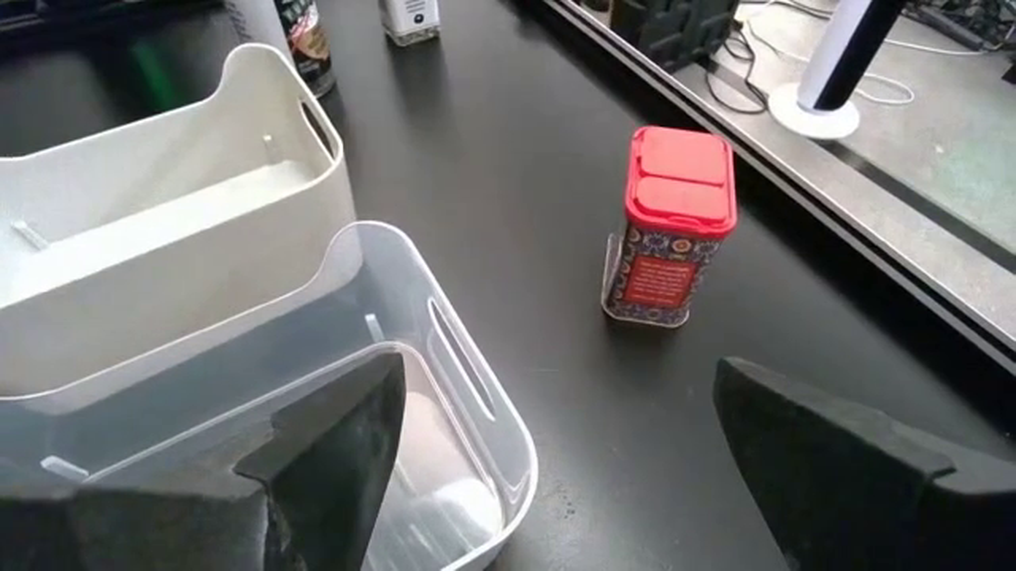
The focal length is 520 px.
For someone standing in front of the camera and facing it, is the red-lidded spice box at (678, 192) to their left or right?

left

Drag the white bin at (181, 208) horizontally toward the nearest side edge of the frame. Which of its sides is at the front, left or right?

left

